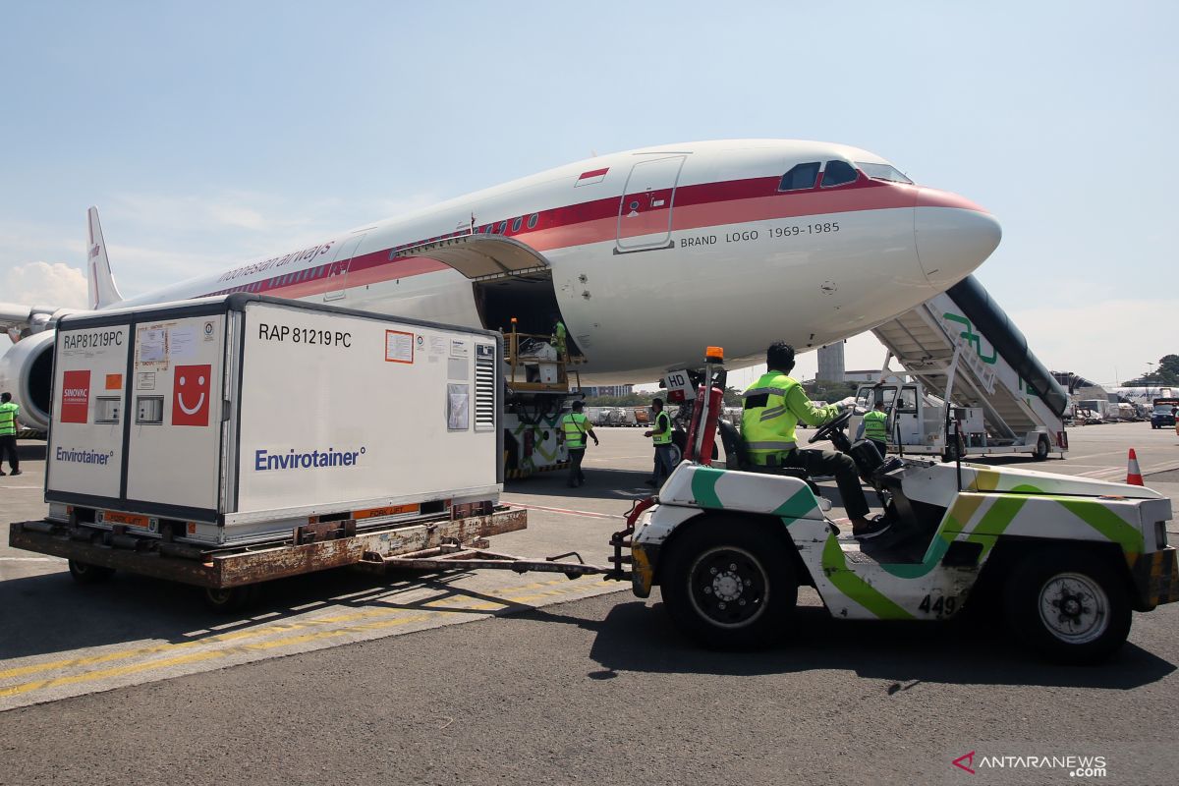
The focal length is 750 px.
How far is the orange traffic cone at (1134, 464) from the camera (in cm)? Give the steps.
Opposite edges: (1134, 448), (1134, 485)
Physical span ~ 34.4 cm
Span in pixels = 485 - 448 = 37 px
Distance from the camera = focal length * physical span / span in pixels = 750 * 34.4 / 37 = 697.3 cm
